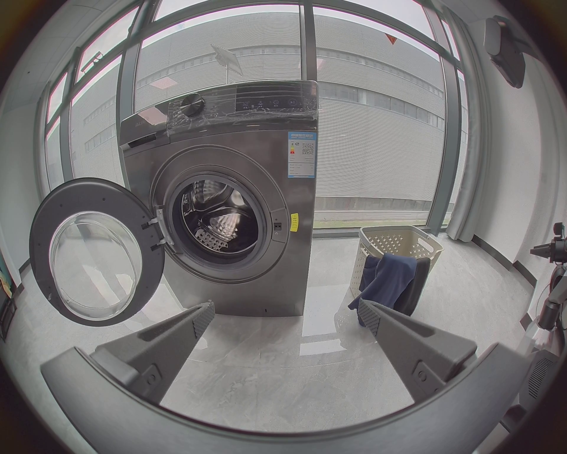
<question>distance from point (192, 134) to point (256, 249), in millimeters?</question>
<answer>About 365 millimeters, straight-line.</answer>
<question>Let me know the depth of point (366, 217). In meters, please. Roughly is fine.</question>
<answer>Its depth is about 1.31 meters.</answer>
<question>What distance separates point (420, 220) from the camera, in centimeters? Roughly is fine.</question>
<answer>Around 135 centimeters.</answer>
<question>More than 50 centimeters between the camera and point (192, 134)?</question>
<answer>No</answer>
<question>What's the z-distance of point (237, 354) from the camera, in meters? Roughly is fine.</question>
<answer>About 0.47 meters.</answer>
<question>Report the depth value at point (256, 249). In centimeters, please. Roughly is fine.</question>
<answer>It's about 46 centimeters away.</answer>
